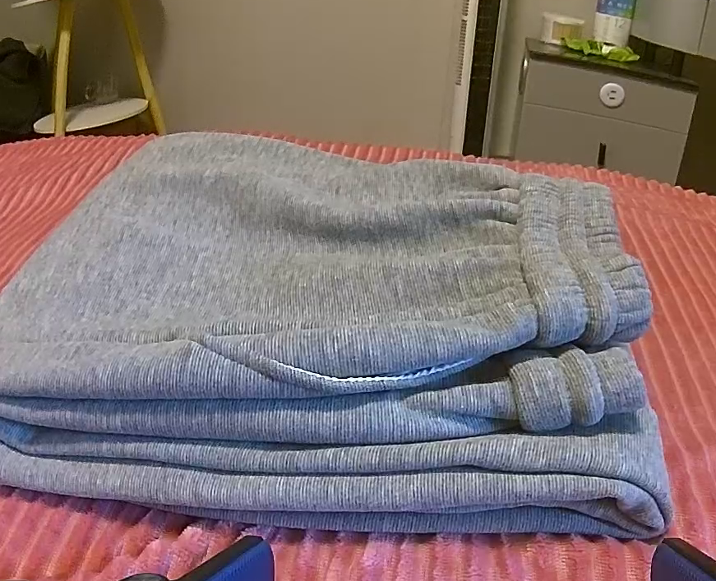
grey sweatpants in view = yes
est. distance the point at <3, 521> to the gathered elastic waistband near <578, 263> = 27.4 centimeters
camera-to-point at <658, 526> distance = 19.8 centimeters
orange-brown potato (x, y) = not in frame
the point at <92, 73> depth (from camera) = 188.1 centimeters
